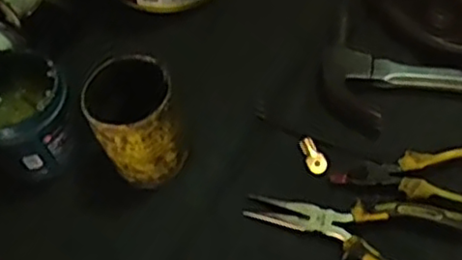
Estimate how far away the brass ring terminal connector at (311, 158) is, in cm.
63.8
